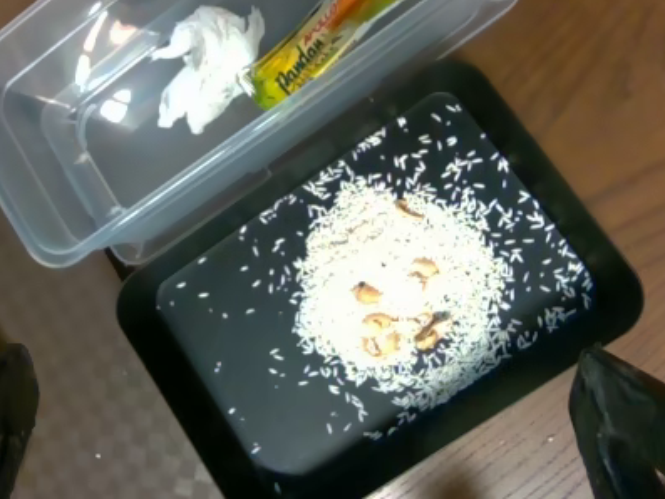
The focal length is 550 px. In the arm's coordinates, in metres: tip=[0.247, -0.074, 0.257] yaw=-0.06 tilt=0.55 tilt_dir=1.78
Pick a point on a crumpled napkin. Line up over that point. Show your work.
Crumpled napkin: at (205, 64)
Where the gripper would land: (363, 289)
Offset right in the image: about -0.100 m
Offset up in the image: about 0.145 m
Image right, in the arm's axes = (cos(yaw), sin(yaw)) = (cos(-0.06), sin(-0.06)) = (0.998, -0.060)
Image up, in the arm's axes = (-sin(yaw), cos(yaw)) = (0.060, 0.998)
Move = offset right * image right + offset up * image up = -0.100 * (0.998, -0.060) + 0.145 * (0.060, 0.998) = (-0.091, 0.151) m
Target = tip + move = (0.247, -0.074) + (-0.091, 0.151) = (0.156, 0.077) m
Length of the move = sqrt((-0.091)^2 + 0.151^2) = 0.176 m
Lined up before the move (within 0.02 m)? 0.176 >= 0.02, so no
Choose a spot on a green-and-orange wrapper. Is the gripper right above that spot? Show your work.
Green-and-orange wrapper: at (327, 17)
Where the gripper would land: (363, 289)
Offset right in the image: about -0.020 m
Offset up in the image: about 0.172 m
Image right, in the arm's axes = (cos(yaw), sin(yaw)) = (cos(-0.06), sin(-0.06)) = (0.998, -0.060)
Image up, in the arm's axes = (-sin(yaw), cos(yaw)) = (0.060, 0.998)
Move = offset right * image right + offset up * image up = -0.020 * (0.998, -0.060) + 0.172 * (0.060, 0.998) = (-0.010, 0.173) m
Target = tip + move = (0.247, -0.074) + (-0.010, 0.173) = (0.237, 0.099) m
Length of the move = sqrt((-0.010)^2 + 0.173^2) = 0.173 m
Lined up (within 0.02 m)? 0.173 >= 0.02, so no
